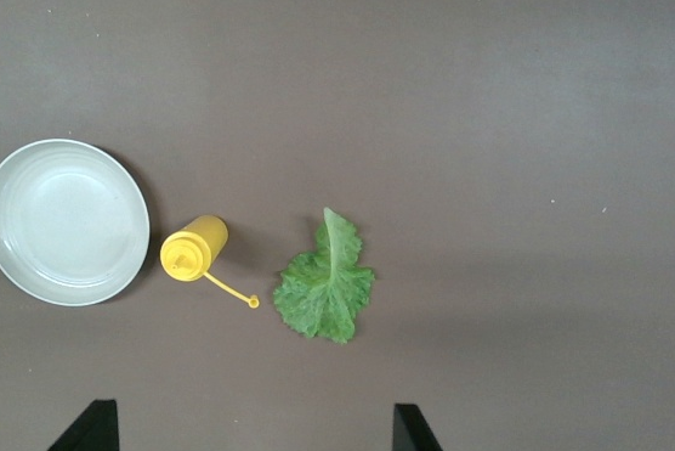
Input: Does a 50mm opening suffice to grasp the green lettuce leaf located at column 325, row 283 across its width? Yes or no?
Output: No.
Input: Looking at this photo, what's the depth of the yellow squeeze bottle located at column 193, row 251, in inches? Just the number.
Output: 16.8
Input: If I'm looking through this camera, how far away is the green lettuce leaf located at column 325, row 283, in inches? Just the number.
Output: 22.2
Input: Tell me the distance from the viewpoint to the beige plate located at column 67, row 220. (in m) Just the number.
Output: 0.568
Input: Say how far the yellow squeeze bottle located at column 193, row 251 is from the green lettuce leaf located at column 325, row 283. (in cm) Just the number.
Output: 19.5
